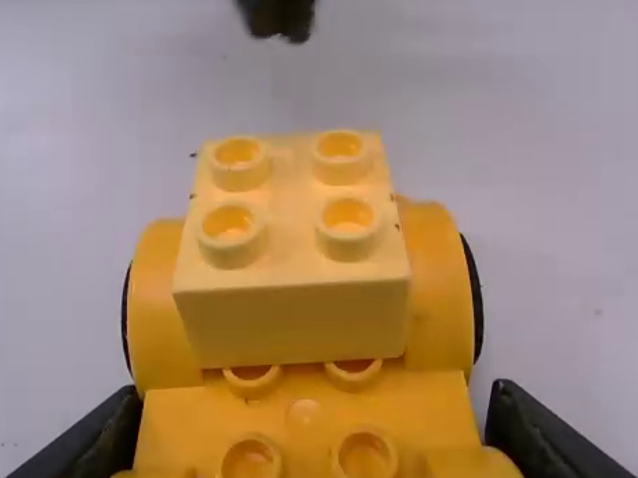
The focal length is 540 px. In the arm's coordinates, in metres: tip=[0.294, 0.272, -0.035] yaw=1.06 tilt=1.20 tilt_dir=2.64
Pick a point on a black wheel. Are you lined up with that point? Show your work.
Black wheel: at (477, 300)
Spot straight below the gripper: (320, 414)
Gap right in the image ≈ 0.028 m
Gap up in the image ≈ 0.014 m
Image right, in the arm's axes = (cos(yaw), sin(yaw)) = (cos(1.06), sin(1.06)) = (0.489, 0.872)
Image up, in the arm's axes = (-sin(yaw), cos(yaw)) = (-0.872, 0.489)
Move = gap right × image right + gap up × image up = 0.028 × (0.489, 0.872) + 0.014 × (-0.872, 0.489) = (0.001, 0.031) m
Goal = tip + move = (0.294, 0.272) + (0.001, 0.031) = (0.295, 0.303) m
Length of the move = √(0.001² + 0.031²) = 0.031 m
Lined up (within 0.02 m)? 0.031 ≥ 0.02, so no
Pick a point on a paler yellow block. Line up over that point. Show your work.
Paler yellow block: at (294, 321)
Spot straight below the gripper: (320, 414)
Gap right in the image ≈ -0.002 m
Gap up in the image ≈ 0.001 m
Image right, in the arm's axes = (cos(yaw), sin(yaw)) = (cos(1.06), sin(1.06)) = (0.489, 0.872)
Image up, in the arm's axes = (-sin(yaw), cos(yaw)) = (-0.872, 0.489)
Move = gap right × image right + gap up × image up = -0.002 × (0.489, 0.872) + 0.001 × (-0.872, 0.489) = (-0.002, -0.001) m
Goal = tip + move = (0.294, 0.272) + (-0.002, -0.001) = (0.292, 0.271) m
Length of the move = √((-0.002)² + (-0.001)²) = 0.002 m
Lined up already (within 0.02 m)? 0.002 < 0.02, so yes
